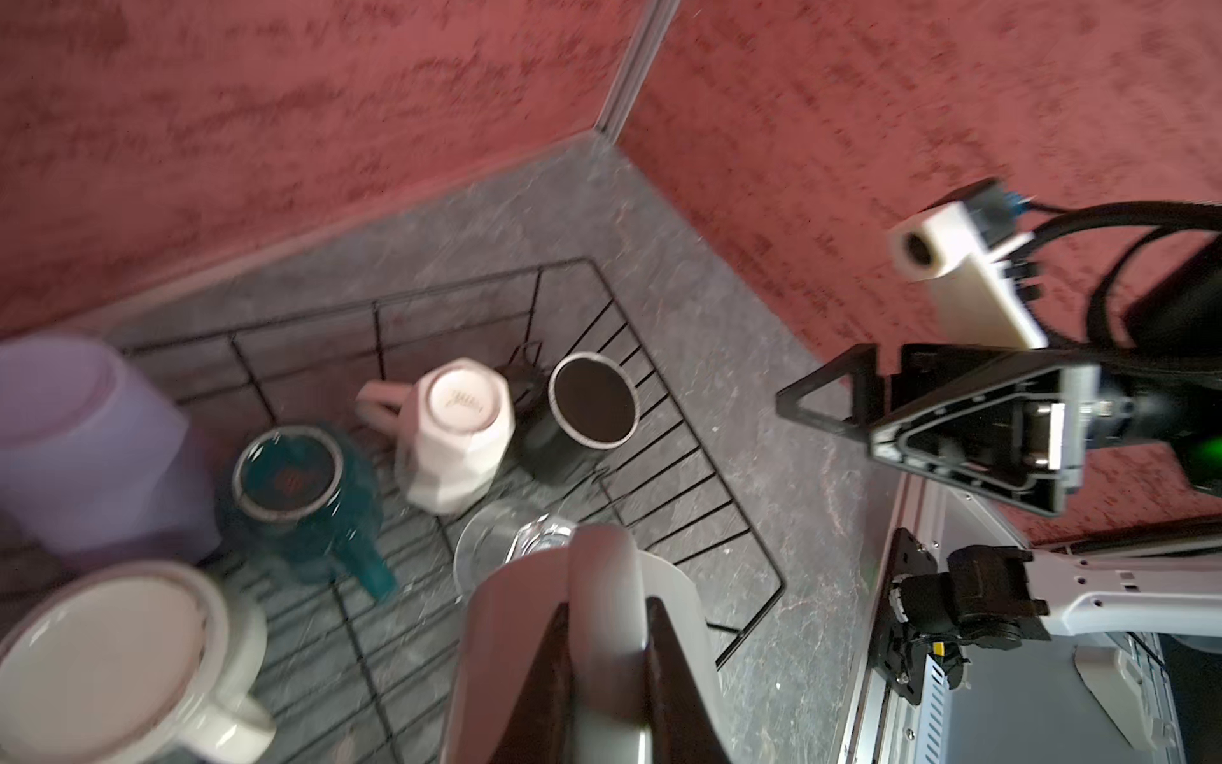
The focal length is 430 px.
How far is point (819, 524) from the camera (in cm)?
55.6
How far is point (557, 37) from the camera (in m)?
0.533
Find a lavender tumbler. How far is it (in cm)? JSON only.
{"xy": [104, 473], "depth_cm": 19.4}
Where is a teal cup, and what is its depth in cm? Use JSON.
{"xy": [299, 507], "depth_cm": 21.8}
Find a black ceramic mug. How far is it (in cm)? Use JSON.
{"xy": [583, 420], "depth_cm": 32.9}
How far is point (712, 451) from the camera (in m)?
0.536
